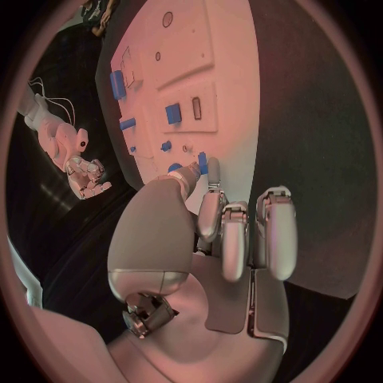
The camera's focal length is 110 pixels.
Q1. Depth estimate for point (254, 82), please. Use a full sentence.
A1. Along the camera's viewing axis, point (254, 82) is 3.2 in out.

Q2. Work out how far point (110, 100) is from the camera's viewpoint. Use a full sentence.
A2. Looking through the camera, point (110, 100) is about 11.2 in away.

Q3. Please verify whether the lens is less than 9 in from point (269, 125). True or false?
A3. true

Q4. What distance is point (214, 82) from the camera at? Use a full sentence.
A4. In camera coordinates, point (214, 82) has a depth of 4.1 in.

